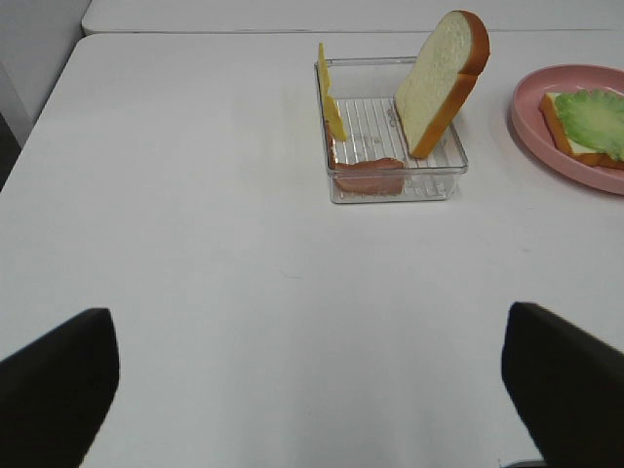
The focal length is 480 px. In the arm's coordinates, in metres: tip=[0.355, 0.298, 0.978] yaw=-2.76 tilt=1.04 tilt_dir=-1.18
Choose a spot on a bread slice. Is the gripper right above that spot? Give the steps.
Bread slice: pixel (451, 60)
Where the gripper would land: below the picture
Offset right in the picture ~ 0.139 m
Offset up in the picture ~ 0.354 m
Picture right, in the arm's axes = (cos(yaw), sin(yaw)) = (cos(-2.76), sin(-2.76)) = (-0.928, -0.372)
Picture up, in the arm's axes = (-sin(yaw), cos(yaw)) = (0.372, -0.928)
Move = offset right * picture right + offset up * picture up = 0.139 * (-0.928, -0.372) + 0.354 * (0.372, -0.928) = (0.003, -0.380) m
New position = tip + move = (0.355, 0.298) + (0.003, -0.380) = (0.358, -0.082) m
Length of the move = sqrt(0.003**2 + (-0.380)**2) = 0.380 m
Lined up (within 0.02 m)? 0.380 >= 0.02, so no
